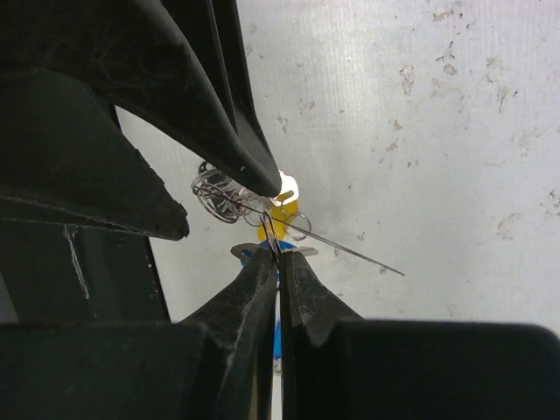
pixel <145, 204> depth estimate - 0.134 metres
measured distance pixel <422, 398> to pixel <330, 24> - 0.291 metres
pixel <315, 265> z distance from camera - 0.330 metres
camera-to-pixel <198, 169> distance - 0.308 metres
